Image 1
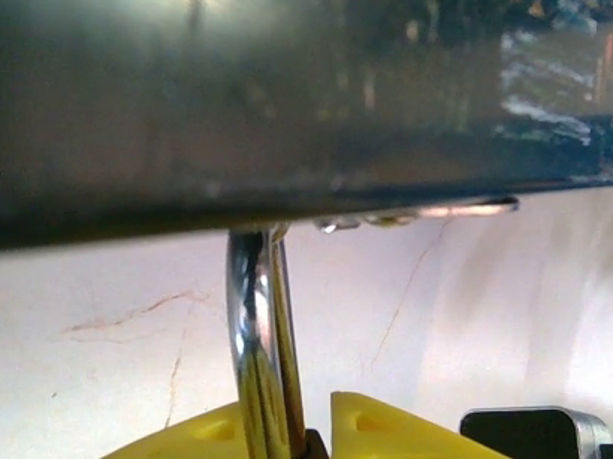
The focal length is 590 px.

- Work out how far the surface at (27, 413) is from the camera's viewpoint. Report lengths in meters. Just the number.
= 0.122
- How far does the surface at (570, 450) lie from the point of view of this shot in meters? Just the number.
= 0.172
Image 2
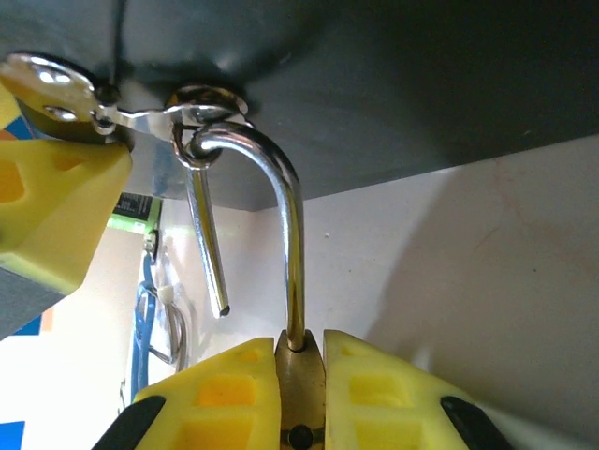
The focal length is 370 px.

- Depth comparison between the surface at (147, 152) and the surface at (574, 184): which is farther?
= surface at (147, 152)
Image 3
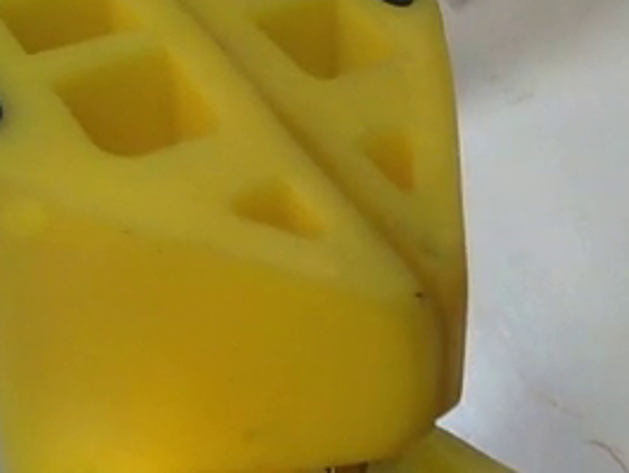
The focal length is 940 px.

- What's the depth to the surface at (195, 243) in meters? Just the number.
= 0.064
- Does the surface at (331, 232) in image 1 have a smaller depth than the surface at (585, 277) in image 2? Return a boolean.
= False
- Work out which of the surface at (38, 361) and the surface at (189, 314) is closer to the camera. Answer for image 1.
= surface at (38, 361)
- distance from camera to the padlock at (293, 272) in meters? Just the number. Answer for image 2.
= 0.078
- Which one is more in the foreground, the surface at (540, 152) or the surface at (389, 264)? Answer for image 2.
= surface at (540, 152)
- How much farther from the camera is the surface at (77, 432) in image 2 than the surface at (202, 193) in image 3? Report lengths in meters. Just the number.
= 0.506
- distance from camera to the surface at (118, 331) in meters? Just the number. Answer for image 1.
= 0.139
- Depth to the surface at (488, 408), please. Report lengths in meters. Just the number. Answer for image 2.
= 0.069
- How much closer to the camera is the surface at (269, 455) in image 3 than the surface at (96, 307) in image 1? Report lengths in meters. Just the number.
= 0.061
